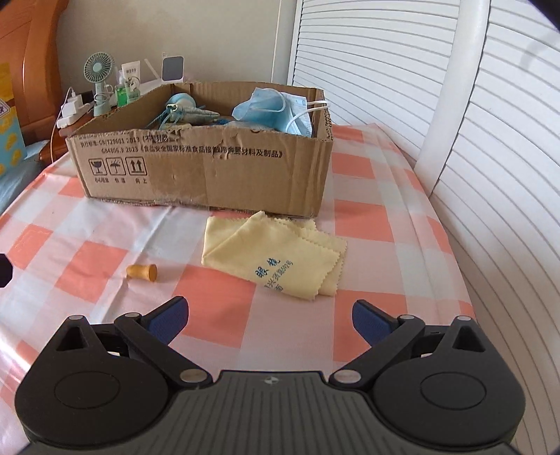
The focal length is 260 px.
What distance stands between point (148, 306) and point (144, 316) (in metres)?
0.076

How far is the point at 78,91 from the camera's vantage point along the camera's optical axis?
675 millimetres

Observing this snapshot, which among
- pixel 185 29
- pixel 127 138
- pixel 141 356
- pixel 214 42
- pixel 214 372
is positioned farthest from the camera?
pixel 214 42

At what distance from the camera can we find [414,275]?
0.630ft

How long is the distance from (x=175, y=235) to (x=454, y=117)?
0.364m

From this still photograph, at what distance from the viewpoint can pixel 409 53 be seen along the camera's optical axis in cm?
32.6

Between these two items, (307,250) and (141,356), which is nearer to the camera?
(141,356)

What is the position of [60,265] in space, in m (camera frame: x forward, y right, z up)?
(0.175, -0.188, -0.023)

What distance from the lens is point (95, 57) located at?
50.7 centimetres

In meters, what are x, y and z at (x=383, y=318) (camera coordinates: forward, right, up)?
(0.100, 0.048, -0.033)

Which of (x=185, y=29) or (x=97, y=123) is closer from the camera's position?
(x=97, y=123)

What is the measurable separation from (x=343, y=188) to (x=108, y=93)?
808 millimetres

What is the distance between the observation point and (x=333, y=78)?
0.600 meters

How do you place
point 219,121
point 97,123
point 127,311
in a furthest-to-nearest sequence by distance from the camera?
point 219,121 → point 97,123 → point 127,311

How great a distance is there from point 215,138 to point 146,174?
78 mm

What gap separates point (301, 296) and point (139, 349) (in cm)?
12.5

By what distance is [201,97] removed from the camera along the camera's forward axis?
1.247 ft

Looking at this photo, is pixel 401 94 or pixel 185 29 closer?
pixel 401 94

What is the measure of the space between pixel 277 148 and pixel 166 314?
13.6cm

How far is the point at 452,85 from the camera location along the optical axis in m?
0.238

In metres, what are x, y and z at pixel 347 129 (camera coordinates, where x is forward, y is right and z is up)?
(0.409, 0.131, 0.191)

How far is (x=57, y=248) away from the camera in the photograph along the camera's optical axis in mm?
188

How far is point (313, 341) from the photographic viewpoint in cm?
15.2
